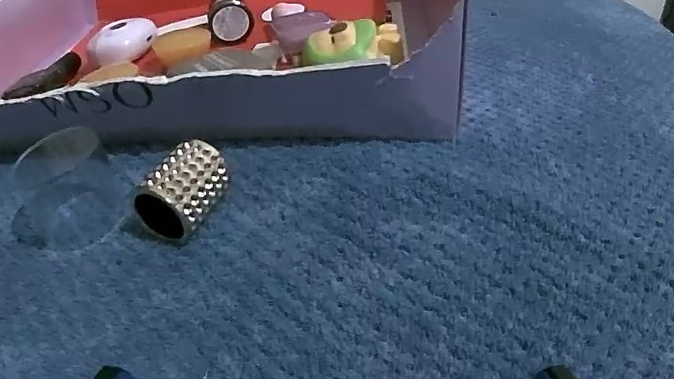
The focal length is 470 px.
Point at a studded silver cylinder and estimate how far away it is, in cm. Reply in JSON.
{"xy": [182, 191], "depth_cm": 15.1}
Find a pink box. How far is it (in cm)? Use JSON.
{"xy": [300, 105], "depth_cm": 18.3}
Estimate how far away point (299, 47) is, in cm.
24.9
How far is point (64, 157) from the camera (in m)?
0.151
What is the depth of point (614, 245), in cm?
14.6
